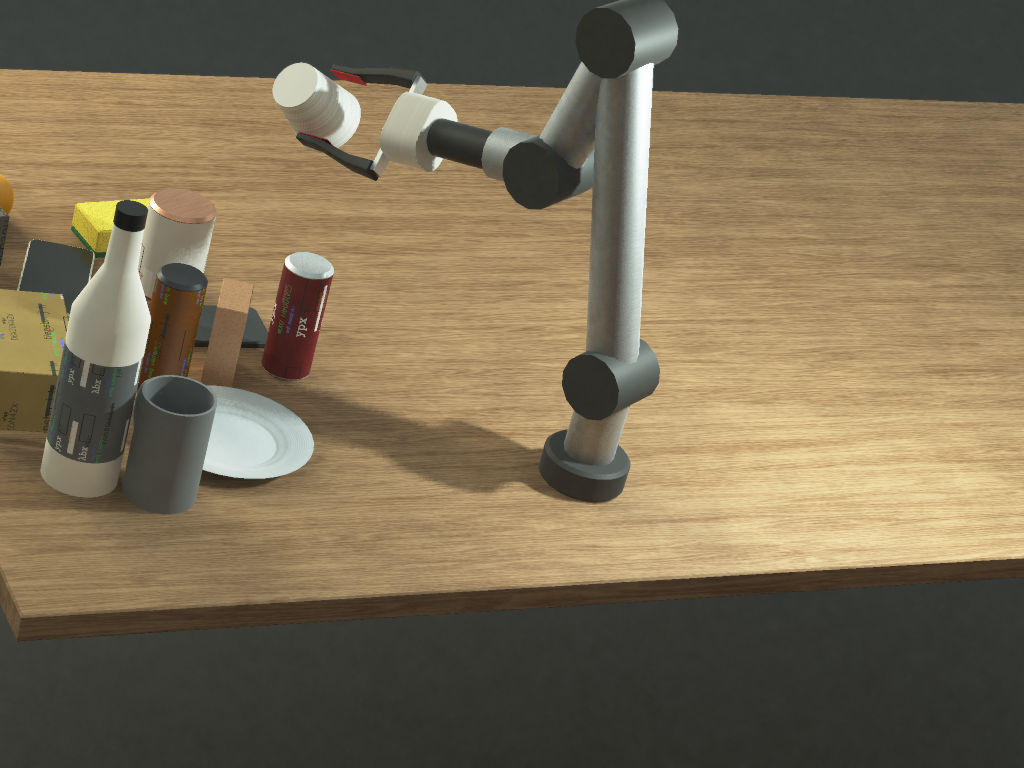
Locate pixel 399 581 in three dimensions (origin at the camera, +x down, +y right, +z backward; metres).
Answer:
(0.192, -0.109, -2.750)

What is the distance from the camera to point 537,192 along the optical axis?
113.40 inches

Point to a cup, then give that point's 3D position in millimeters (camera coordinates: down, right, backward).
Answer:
(316,104), at (-300, -210, -3035)

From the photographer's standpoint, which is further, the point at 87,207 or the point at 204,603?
the point at 87,207

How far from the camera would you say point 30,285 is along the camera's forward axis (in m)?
3.048

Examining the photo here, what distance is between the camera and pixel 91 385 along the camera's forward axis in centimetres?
267.9

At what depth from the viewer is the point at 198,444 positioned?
2.724m

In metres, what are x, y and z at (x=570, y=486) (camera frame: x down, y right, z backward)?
(0.107, 0.061, -2.950)

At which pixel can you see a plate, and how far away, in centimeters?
[255,437], 290.4 centimeters

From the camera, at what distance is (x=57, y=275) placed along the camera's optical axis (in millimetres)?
3081

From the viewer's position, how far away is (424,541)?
9.257 feet

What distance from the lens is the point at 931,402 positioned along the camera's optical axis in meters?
3.341

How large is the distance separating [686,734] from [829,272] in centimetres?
79.6

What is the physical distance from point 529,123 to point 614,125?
3.081 feet

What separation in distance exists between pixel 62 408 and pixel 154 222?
1.336 feet

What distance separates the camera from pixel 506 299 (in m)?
3.303

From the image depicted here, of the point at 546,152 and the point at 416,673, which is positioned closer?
the point at 546,152

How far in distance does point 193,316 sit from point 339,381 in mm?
220

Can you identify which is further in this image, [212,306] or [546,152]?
[212,306]
